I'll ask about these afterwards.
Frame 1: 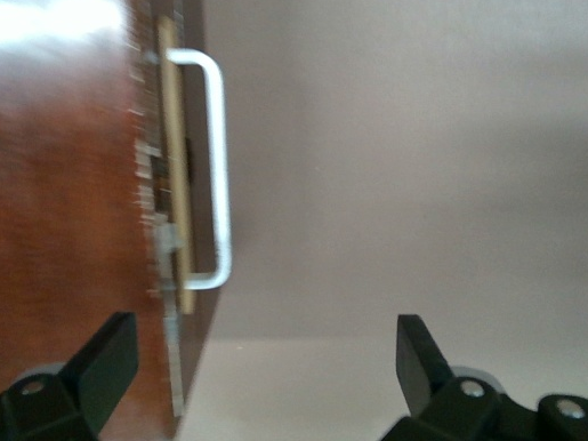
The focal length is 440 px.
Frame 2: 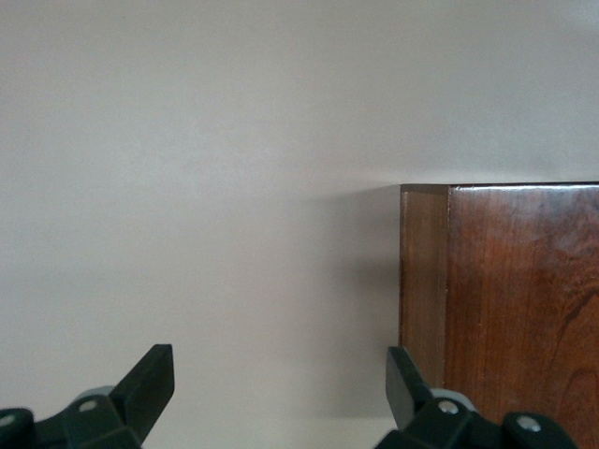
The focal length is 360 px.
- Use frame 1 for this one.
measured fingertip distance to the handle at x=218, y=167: 156 mm
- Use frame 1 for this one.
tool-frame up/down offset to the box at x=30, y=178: up 51 mm
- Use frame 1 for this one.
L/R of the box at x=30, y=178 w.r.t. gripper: left
